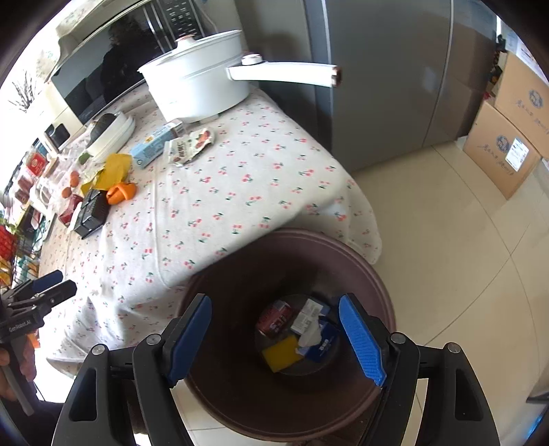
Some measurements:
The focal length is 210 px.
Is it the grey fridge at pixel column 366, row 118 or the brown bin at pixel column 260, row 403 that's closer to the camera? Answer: brown bin
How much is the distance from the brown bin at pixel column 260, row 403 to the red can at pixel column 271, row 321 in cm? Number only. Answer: 20
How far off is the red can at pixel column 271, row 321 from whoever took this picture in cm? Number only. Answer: 43
